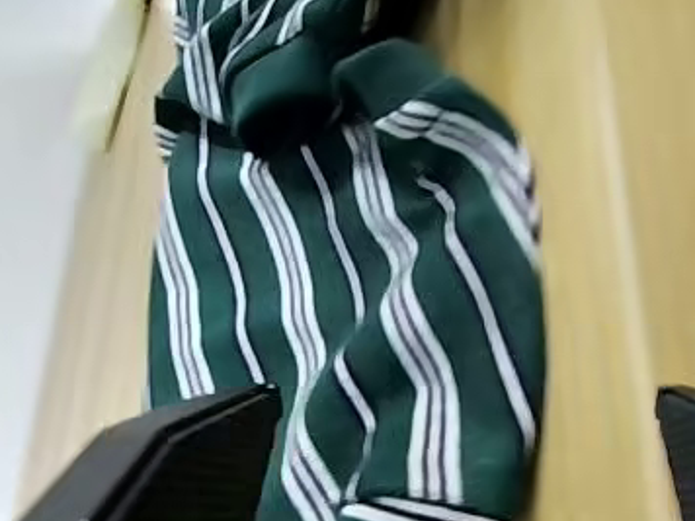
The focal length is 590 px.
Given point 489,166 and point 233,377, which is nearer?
point 489,166

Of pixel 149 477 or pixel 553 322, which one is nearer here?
pixel 149 477

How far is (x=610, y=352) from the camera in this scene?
0.121 metres

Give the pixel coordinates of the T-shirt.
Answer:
[350,313]

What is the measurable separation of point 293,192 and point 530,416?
13.1cm

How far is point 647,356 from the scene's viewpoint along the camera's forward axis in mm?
113

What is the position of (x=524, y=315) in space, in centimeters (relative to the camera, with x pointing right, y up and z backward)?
(4.3, -1.3, -14.0)

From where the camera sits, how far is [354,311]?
0.190 m

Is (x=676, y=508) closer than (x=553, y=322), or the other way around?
(x=676, y=508)

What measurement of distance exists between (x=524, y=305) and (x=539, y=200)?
0.030 m

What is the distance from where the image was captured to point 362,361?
15.6 centimetres

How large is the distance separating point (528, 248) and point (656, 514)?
0.230 ft

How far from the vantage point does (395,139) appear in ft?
0.567

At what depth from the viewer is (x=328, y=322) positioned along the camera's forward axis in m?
0.199

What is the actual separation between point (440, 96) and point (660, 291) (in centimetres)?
8.1

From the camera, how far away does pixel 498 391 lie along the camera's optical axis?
0.442 feet

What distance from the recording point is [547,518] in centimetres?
12.2

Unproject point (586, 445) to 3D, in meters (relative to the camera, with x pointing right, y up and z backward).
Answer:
(0.052, -0.040, -0.119)
